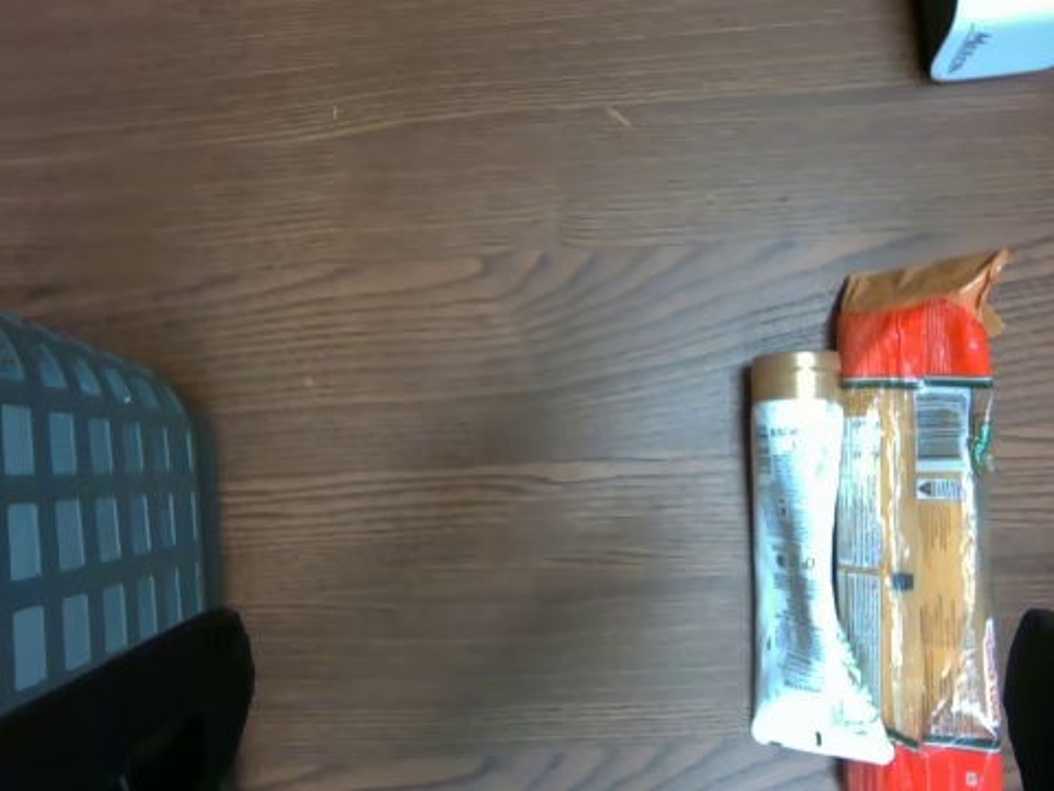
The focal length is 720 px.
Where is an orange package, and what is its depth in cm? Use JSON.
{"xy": [918, 321], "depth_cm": 37.0}
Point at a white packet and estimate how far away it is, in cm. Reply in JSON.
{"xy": [817, 715], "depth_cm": 36.0}
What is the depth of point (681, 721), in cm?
40.0
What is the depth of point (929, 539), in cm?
35.9
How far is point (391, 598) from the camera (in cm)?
40.8
